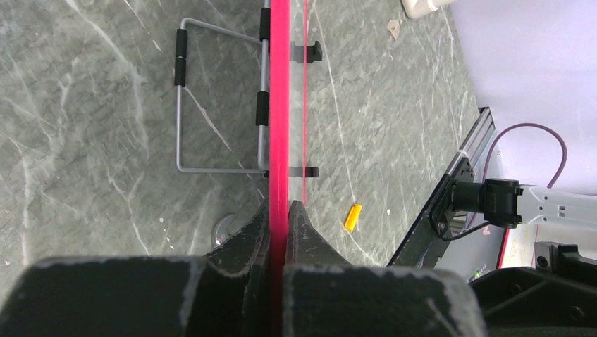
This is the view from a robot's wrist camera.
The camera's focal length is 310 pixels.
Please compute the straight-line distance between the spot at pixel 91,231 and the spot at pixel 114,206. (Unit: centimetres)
2.7 cm
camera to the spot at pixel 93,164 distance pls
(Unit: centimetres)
25.7 cm
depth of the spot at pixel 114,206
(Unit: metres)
0.267 m
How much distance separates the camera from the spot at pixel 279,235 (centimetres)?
9.7 cm
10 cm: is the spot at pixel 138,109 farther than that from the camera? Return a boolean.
true
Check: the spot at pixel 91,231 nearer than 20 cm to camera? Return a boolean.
false
